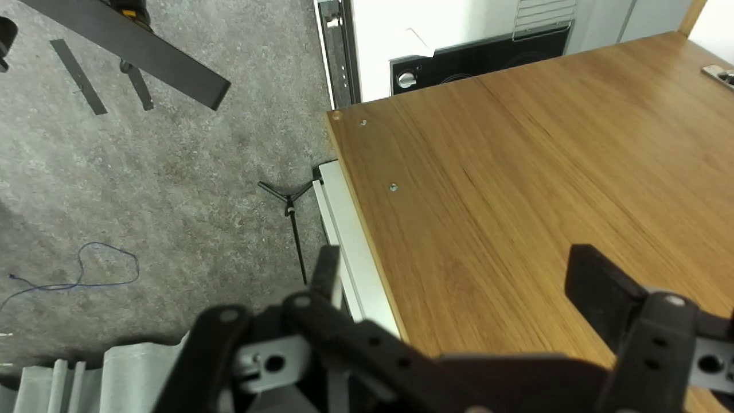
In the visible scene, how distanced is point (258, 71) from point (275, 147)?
1.579ft

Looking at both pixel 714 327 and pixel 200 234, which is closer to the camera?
pixel 714 327

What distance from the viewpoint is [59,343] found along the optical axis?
3.104 metres

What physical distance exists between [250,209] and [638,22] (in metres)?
2.250

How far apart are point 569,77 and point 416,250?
317 millimetres

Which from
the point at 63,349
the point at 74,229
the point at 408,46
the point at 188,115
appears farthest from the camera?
the point at 63,349

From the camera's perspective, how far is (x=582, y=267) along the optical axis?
0.147 meters

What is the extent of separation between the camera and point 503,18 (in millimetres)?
1060

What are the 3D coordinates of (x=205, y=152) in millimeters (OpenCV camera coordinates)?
(-886, -298, 2277)

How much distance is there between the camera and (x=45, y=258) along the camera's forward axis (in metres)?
2.484

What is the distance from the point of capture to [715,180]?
38.2 centimetres

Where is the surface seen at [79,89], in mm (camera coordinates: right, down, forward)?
(-1262, -513, 1835)

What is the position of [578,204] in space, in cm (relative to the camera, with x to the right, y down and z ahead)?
(18.7, -0.2, 37.5)

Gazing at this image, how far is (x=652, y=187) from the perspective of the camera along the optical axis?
0.383m

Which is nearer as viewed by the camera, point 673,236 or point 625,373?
point 625,373

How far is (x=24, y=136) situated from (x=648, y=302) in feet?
8.096

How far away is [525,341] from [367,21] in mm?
859

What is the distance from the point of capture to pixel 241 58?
195.4 cm

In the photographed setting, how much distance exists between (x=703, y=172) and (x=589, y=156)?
9.7 cm

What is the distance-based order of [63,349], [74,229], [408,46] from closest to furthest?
[408,46], [74,229], [63,349]

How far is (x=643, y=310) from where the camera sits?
11.0 cm

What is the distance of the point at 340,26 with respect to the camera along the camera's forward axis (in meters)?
1.137

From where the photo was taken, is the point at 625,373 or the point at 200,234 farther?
the point at 200,234
